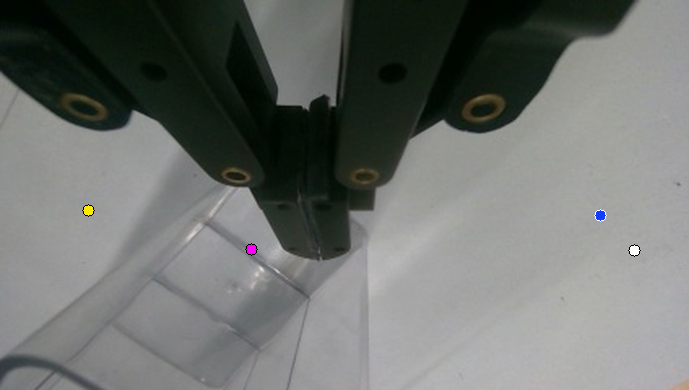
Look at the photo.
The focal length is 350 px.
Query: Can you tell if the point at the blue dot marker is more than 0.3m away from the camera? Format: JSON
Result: {"value": false}
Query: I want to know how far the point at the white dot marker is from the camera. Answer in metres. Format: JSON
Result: {"value_m": 0.143}
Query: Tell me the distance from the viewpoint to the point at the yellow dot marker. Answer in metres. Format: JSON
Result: {"value_m": 0.149}
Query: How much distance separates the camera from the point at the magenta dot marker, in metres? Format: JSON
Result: {"value_m": 0.152}
